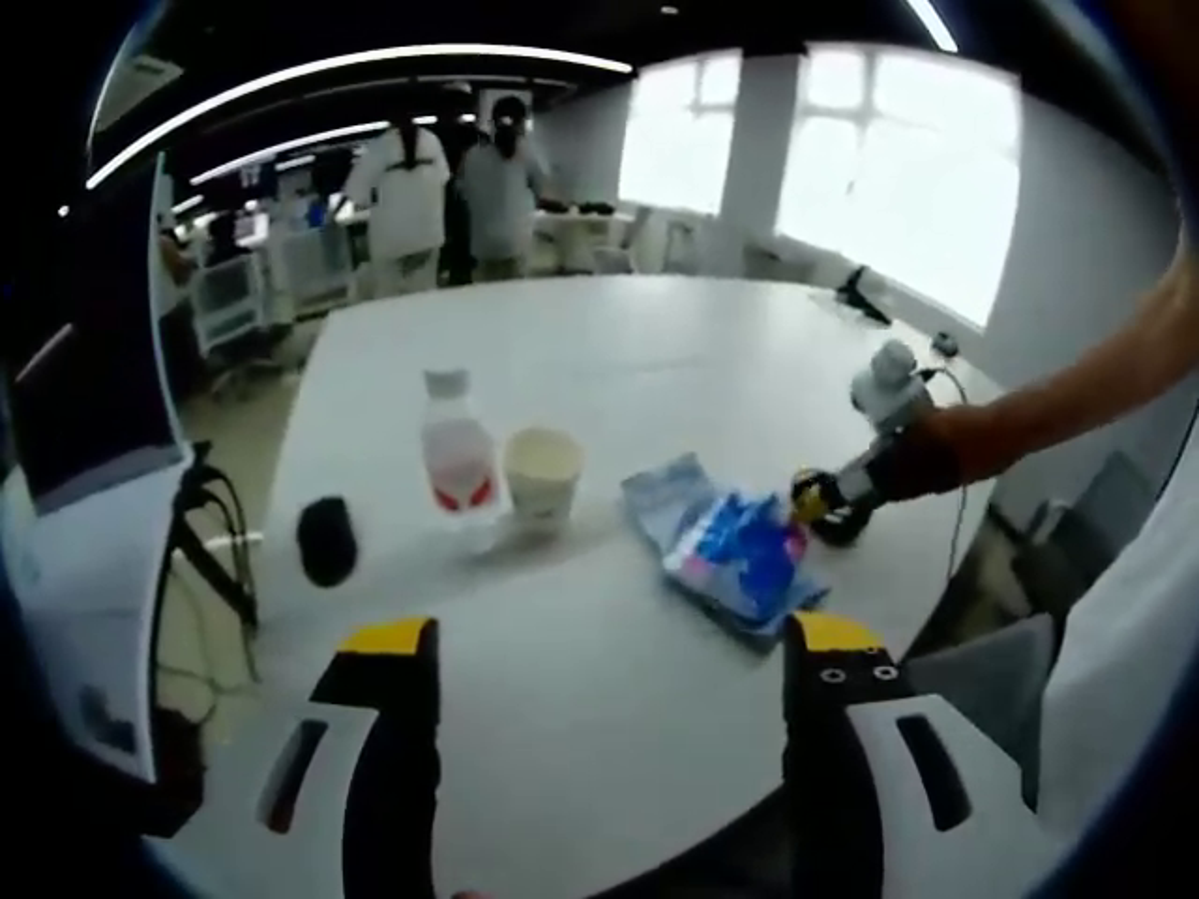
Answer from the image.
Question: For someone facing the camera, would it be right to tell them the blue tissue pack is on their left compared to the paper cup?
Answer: Yes

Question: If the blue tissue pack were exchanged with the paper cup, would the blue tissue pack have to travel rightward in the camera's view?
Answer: No

